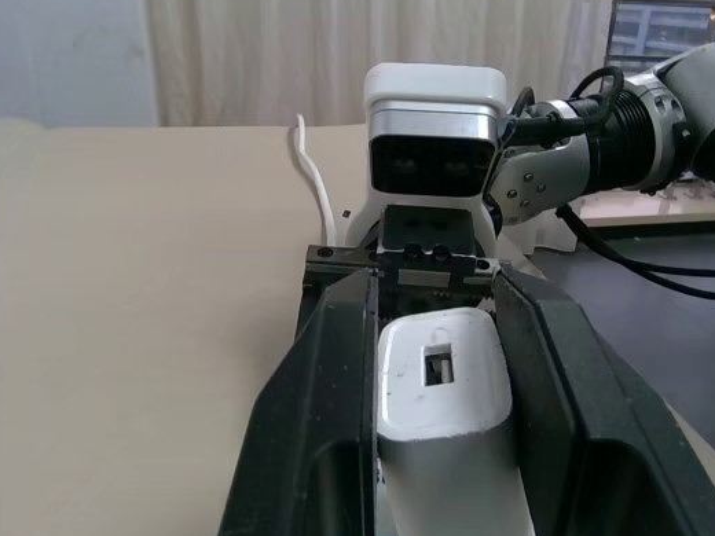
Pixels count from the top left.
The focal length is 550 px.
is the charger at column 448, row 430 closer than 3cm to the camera No.
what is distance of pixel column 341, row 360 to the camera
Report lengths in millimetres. 70mm.
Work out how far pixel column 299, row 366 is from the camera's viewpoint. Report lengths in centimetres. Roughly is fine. 7cm.
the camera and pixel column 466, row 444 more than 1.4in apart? Yes.
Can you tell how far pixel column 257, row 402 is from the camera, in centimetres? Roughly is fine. 7cm.
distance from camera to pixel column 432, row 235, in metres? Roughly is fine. 0.19m.
